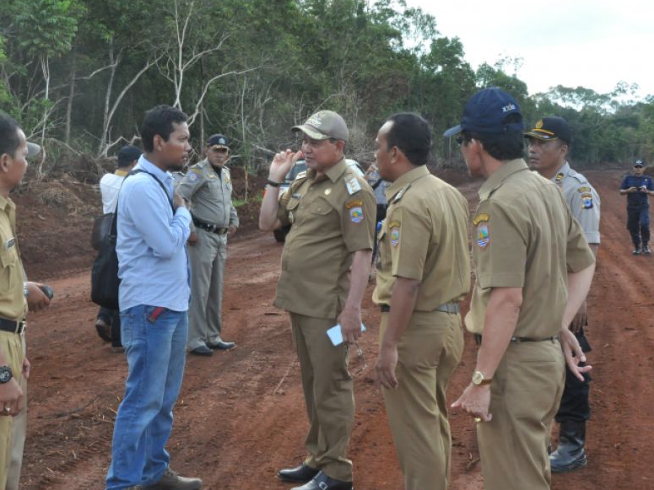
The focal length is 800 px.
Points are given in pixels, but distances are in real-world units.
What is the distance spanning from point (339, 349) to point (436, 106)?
5222 centimetres

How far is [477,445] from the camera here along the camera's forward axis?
565 cm

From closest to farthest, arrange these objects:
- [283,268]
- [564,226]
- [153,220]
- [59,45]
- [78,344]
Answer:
[564,226], [153,220], [283,268], [78,344], [59,45]

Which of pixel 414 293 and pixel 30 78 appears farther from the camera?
pixel 30 78

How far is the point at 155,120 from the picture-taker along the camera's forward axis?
420cm

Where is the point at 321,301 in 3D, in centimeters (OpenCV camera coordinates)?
(-3, 32, 456)

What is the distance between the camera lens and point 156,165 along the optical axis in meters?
4.23

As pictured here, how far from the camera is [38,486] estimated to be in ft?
15.2

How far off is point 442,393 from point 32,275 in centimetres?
971

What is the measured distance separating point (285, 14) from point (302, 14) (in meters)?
3.87

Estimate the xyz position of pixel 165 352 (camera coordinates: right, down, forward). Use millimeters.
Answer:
(-861, 578, 4204)

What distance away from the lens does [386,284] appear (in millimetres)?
4259

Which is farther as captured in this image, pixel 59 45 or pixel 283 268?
pixel 59 45

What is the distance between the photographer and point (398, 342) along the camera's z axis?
4.05 m

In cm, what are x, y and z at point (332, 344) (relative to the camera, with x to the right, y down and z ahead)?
(3, 57, 457)

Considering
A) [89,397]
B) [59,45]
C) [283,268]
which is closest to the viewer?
[283,268]

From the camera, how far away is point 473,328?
11.0ft

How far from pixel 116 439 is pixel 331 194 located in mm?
1802

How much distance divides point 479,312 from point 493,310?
11.4 inches

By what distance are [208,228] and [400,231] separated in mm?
4334

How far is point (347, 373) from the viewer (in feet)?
15.4

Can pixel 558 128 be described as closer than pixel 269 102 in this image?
Yes

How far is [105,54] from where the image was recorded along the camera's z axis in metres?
26.0
